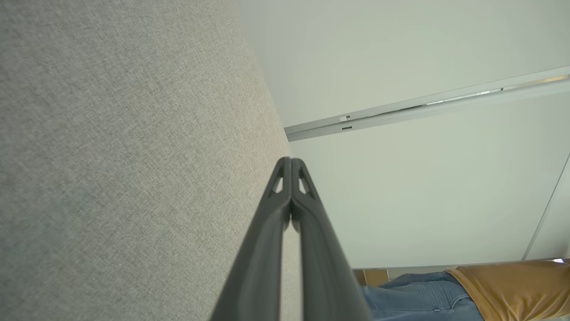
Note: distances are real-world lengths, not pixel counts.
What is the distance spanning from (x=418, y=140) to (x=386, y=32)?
0.383 m

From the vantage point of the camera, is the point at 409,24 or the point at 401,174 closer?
the point at 409,24

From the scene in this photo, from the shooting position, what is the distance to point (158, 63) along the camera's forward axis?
6.19 inches

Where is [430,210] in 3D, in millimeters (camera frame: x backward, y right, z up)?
(-934, 613, -211)

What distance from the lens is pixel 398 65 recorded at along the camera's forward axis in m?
0.618

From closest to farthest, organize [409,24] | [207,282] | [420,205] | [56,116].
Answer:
[56,116]
[207,282]
[409,24]
[420,205]

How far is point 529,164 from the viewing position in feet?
2.386

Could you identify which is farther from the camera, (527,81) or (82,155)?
(527,81)

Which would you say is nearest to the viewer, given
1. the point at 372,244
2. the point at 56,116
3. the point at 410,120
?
the point at 56,116

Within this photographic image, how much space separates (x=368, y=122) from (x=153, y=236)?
2.431 feet

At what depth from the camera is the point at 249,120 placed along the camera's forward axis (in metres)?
0.270

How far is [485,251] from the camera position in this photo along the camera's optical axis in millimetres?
1025

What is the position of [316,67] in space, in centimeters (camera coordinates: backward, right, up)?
(-65.7, 9.5, 28.0)

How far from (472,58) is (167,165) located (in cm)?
78.5

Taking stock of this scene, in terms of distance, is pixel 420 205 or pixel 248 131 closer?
pixel 248 131

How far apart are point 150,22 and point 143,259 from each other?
0.164 m

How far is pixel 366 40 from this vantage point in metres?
0.591

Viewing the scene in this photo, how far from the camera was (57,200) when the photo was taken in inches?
3.93

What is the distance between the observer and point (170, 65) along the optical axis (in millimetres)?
167

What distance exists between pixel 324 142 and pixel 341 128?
0.270 feet

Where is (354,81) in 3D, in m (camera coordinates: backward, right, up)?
(-0.668, 0.211, 0.240)

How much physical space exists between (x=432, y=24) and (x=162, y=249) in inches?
29.07

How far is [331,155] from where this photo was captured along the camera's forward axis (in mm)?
862
